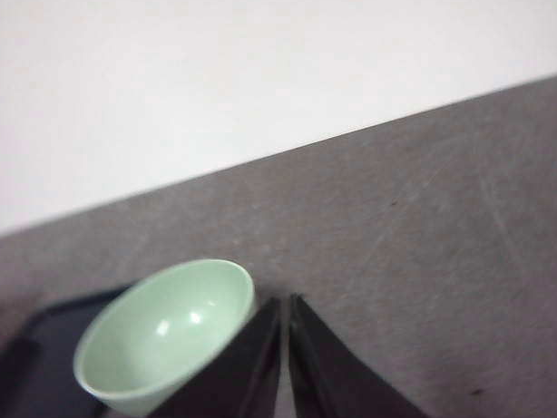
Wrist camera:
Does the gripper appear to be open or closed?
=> The gripper appears to be closed or very nearly closed.
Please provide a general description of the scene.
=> A pale green bowl rests at the left of a grey surface, beside a dark, flat object that is partly hidden by it. The dark fingers of a gripper reach in from the bottom edge. A plain white background lies beyond the surface.
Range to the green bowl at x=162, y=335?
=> ~0.378 m
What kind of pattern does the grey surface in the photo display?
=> Mottled, with faint lighter streaks
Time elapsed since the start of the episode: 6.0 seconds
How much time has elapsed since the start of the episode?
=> The time elapsed since the start of the episode is 6.0 seconds.
